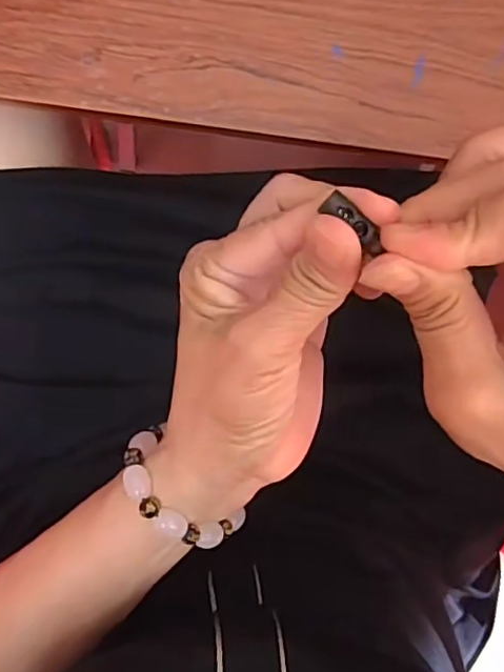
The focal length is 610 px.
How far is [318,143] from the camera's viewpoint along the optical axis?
0.928 feet

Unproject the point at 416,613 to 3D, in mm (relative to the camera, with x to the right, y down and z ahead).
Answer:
(98, 165, 364)

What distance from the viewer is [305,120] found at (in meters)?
0.280

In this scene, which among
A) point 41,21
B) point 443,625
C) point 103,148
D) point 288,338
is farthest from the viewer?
point 103,148

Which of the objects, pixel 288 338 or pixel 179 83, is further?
pixel 179 83

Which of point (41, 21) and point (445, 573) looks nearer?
point (41, 21)

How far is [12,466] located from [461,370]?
0.953 feet

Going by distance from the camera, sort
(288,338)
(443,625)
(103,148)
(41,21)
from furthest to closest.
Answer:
(103,148), (443,625), (41,21), (288,338)

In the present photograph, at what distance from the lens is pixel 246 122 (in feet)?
0.915

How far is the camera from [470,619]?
47.0 cm

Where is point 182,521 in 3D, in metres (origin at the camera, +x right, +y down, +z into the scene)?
(-0.027, 0.073, 0.240)

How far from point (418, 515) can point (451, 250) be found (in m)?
0.278

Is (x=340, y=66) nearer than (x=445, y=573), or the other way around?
(x=340, y=66)

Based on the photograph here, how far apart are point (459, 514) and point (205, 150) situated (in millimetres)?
522

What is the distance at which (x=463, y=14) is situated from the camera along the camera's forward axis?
280 millimetres

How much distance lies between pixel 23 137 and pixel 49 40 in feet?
0.279

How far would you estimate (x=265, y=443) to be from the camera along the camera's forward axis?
0.217 meters

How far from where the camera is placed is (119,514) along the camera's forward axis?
25.1 centimetres

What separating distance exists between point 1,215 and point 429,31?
0.814ft

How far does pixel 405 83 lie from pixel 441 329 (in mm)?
146

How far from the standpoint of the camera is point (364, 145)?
0.281m

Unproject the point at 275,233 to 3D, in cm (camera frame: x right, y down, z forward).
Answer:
(0.8, -3.5, 20.9)

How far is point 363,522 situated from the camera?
0.387 m
